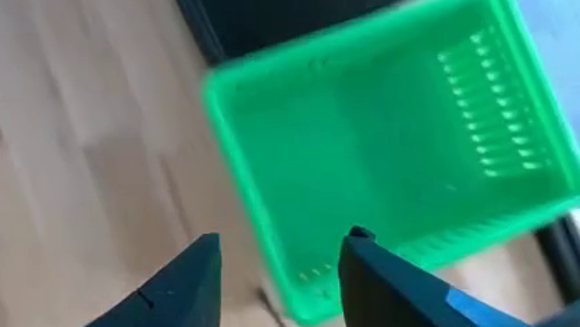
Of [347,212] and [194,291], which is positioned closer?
[194,291]

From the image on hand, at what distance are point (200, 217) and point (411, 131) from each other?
163mm

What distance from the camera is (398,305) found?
7.6 centimetres

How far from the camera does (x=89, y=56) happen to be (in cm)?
29.6

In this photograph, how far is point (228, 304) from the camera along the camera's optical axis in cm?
30.5

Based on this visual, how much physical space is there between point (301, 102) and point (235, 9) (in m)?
0.08

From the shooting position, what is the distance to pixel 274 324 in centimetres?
31.2

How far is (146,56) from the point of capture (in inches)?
12.02

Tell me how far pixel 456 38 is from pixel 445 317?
29.0cm

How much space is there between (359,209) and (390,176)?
33 mm

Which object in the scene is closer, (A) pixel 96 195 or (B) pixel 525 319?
(A) pixel 96 195

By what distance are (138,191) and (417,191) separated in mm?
197

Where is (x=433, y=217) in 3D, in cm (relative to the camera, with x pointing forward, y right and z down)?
(33.4, 10.1, 3.9)

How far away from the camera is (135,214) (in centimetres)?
29.5

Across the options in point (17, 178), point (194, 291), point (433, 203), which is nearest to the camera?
point (194, 291)

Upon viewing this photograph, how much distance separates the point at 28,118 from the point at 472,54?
11.75 inches

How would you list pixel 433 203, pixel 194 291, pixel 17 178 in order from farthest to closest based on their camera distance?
pixel 433 203 > pixel 17 178 > pixel 194 291

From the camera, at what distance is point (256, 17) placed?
1.048 ft

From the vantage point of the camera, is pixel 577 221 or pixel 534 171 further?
pixel 577 221

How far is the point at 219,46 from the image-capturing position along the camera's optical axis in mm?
309

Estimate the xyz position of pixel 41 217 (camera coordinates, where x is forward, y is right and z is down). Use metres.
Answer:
(0.279, -0.163, 0.036)

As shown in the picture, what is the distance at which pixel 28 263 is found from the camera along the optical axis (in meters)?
0.28

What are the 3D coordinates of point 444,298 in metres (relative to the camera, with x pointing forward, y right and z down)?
(0.074, 0.024, 0.021)
